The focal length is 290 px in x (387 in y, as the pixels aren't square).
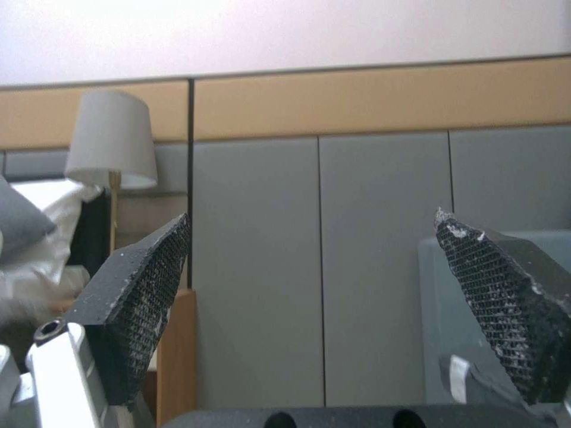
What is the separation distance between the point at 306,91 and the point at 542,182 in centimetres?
87.9

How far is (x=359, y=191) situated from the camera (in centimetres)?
106.5

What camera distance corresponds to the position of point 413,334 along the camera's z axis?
108.3 cm

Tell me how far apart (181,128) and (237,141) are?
22.8cm

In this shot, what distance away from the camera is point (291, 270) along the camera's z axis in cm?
110.9

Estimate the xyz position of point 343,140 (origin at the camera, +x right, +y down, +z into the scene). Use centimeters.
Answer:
(20.9, -19.8, 105.5)

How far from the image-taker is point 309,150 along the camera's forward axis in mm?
1067

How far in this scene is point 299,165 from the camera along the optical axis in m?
1.073

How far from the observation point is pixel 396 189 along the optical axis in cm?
105.7

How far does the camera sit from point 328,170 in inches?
42.00

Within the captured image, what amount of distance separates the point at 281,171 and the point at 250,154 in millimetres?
126

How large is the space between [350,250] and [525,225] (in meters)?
0.631

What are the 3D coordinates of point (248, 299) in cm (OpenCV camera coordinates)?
(-14.8, 25.4, 113.1)

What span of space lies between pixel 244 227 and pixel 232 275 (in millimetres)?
149

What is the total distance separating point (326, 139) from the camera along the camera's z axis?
1.061 meters

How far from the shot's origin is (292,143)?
42.21 inches

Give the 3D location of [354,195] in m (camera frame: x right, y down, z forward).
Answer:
(0.250, -0.049, 1.068)

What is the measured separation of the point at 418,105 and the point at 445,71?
0.130 meters
